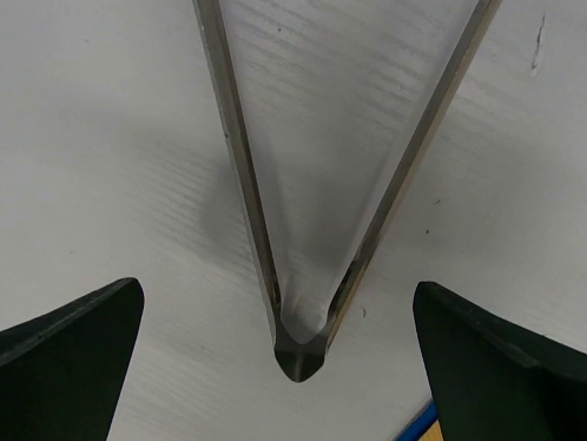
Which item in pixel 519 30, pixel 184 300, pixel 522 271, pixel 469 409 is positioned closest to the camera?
pixel 469 409

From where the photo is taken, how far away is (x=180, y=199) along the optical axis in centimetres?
18.4

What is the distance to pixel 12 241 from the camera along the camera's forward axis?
199mm

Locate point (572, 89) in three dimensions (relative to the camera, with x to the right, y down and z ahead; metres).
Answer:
(0.094, -0.044, 0.156)

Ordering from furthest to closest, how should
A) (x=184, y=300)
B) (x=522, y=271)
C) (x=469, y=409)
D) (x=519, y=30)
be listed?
(x=184, y=300)
(x=522, y=271)
(x=519, y=30)
(x=469, y=409)

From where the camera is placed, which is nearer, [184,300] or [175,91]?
[175,91]

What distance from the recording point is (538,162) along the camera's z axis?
16.4 centimetres

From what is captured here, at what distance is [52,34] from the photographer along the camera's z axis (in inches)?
6.66

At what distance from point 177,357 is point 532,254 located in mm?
157

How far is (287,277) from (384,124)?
72 mm

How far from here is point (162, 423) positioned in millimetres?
221

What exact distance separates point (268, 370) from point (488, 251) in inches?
4.20

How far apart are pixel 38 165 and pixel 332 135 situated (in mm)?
119

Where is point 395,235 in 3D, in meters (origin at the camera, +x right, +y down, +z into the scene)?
(0.039, 0.006, 0.179)

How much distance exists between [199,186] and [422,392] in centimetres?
13.0

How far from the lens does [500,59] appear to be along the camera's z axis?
155 millimetres

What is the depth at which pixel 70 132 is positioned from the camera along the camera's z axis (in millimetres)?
180

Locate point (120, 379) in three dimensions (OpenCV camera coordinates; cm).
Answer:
(-5.1, 4.7, 13.4)

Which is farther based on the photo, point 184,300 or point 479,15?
point 184,300

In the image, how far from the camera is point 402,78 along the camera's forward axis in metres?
0.161

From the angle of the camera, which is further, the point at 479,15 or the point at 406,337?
the point at 406,337

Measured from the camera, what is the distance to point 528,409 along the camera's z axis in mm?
77

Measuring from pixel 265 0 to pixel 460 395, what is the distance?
0.445ft
